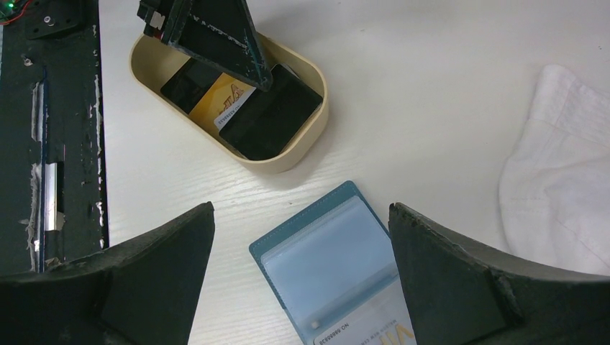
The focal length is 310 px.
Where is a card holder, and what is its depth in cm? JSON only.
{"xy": [324, 255], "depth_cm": 24.5}
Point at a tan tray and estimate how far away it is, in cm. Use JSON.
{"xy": [157, 60], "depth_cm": 30.9}
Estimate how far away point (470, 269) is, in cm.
7.6
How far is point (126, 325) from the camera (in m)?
0.076
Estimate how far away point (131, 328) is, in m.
0.078
